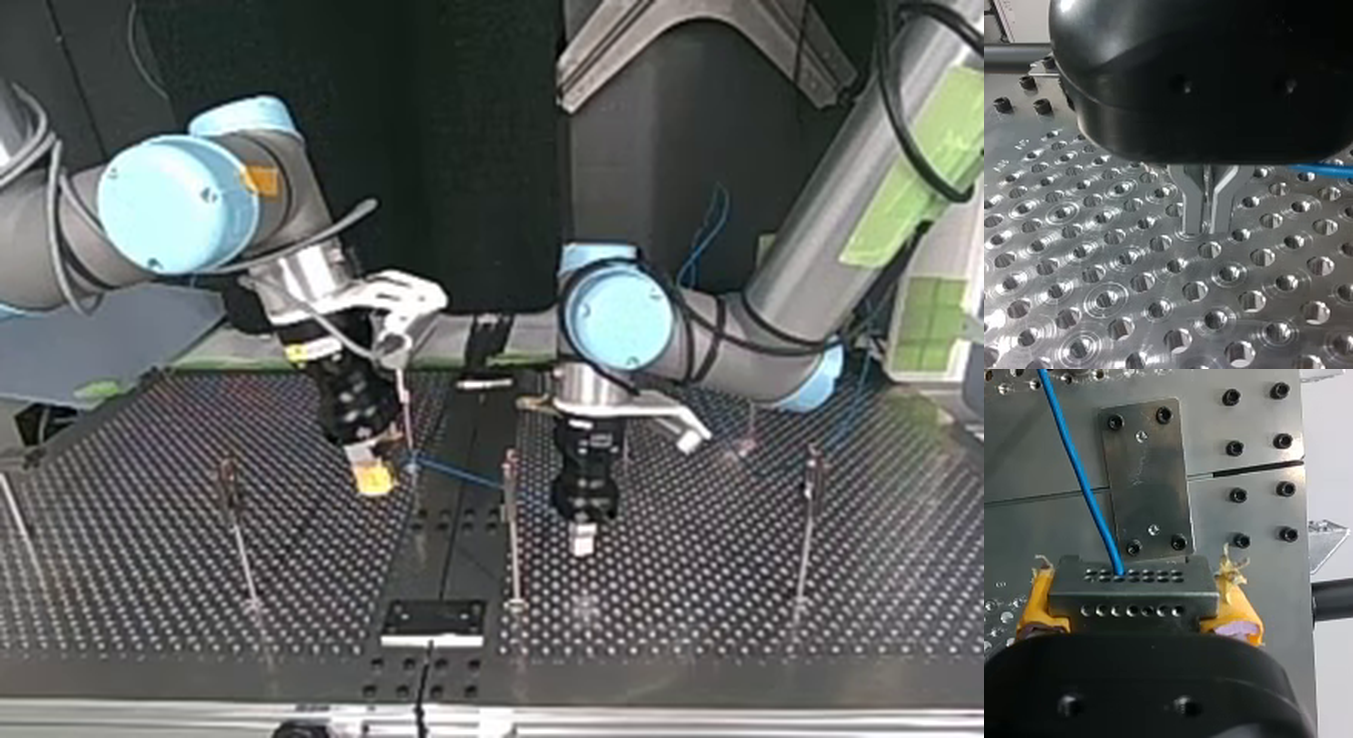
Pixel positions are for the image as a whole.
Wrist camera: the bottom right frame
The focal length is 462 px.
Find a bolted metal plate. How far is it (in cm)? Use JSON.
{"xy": [1146, 475], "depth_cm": 30.0}
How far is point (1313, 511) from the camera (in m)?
0.348
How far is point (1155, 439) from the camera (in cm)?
29.3
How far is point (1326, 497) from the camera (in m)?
0.347
